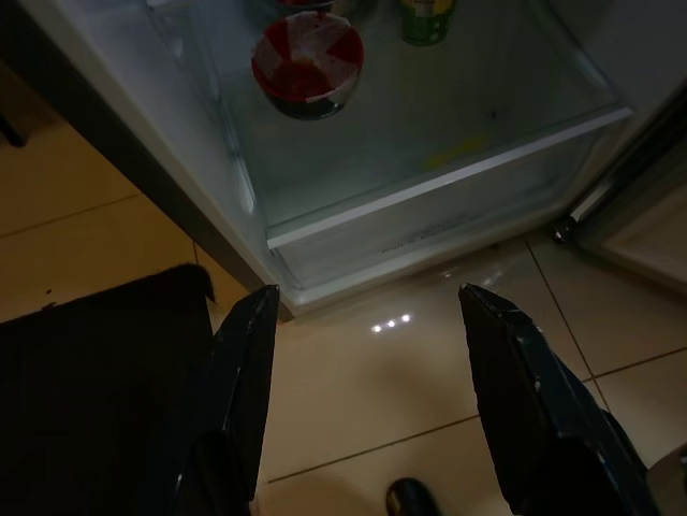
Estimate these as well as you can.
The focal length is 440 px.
Which of the red-and-white covered bowl at x=306, y=63 and the glossy tiled floor at x=354, y=398 is the camera farther from?
A: the red-and-white covered bowl
B: the glossy tiled floor
Answer:
B
For this image, determine the depth of the green can at x=427, y=18.
A: 10.8 in
B: 19.5 in
Answer:
B
Estimate depth: the open fridge at x=429, y=182.
A: 5.0 in
B: 9.8 in
C: 19.2 in
Answer:
C
What's nearer the camera in this picture, the spot at x=256, y=460 or the spot at x=275, y=115?
A: the spot at x=275, y=115
B: the spot at x=256, y=460
Answer:
B
Q: distance between the red-and-white covered bowl at x=306, y=63 and the spot at x=275, y=115?
A: 1.4 in
B: 2.8 in
C: 4.0 in
D: 2.0 in
Answer:
B
